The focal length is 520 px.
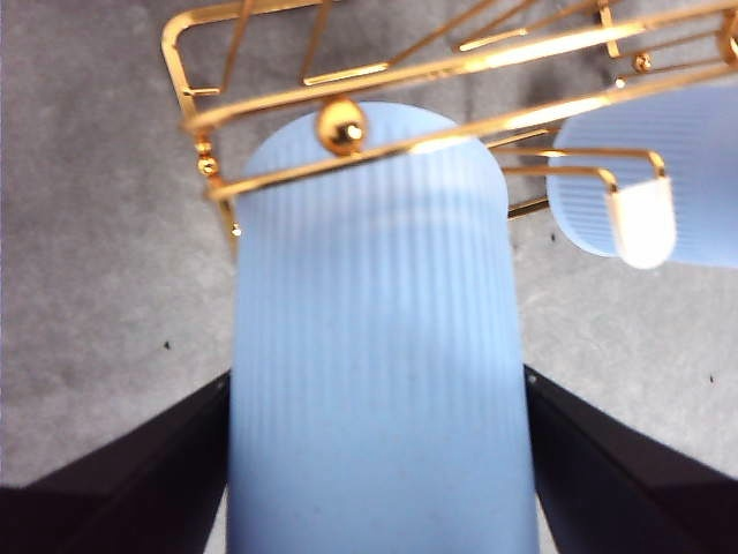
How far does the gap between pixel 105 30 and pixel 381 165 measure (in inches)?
7.73

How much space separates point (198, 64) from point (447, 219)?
191 millimetres

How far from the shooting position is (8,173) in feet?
0.743

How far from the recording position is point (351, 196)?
0.321ft

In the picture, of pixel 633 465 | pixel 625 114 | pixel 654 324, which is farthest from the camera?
pixel 654 324

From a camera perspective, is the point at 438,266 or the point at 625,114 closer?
the point at 438,266

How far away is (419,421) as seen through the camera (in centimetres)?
8.8

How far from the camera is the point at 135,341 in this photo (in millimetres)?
251

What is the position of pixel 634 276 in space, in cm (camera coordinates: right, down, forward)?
(16.2, -0.1, 33.1)

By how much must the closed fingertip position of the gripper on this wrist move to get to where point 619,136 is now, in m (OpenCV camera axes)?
(0.103, -0.087, 0.092)

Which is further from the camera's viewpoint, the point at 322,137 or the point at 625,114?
the point at 625,114

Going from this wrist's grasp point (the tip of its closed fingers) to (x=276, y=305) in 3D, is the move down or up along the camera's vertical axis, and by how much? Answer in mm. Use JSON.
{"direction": "up", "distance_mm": 22}

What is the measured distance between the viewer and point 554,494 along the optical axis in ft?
0.355

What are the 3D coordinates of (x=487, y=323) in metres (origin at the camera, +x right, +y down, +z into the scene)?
(0.021, 0.009, 0.100)

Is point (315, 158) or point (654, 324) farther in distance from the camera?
point (654, 324)

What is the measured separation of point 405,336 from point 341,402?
0.016 meters

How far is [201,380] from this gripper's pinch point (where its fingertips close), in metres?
0.159

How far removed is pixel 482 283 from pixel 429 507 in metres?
0.042

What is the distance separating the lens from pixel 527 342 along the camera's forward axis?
31.5 cm

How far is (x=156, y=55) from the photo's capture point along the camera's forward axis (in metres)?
0.236

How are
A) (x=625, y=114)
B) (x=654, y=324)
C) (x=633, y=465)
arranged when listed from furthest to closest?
(x=654, y=324), (x=625, y=114), (x=633, y=465)

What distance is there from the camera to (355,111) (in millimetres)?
96

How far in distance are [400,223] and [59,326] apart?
0.690 ft

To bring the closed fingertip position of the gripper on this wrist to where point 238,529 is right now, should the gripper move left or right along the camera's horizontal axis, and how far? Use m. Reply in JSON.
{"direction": "left", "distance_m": 0.025}

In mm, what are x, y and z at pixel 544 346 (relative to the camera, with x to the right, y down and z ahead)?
(102, 42, 319)

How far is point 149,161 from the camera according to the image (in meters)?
0.242

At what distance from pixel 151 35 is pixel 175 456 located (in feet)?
0.683
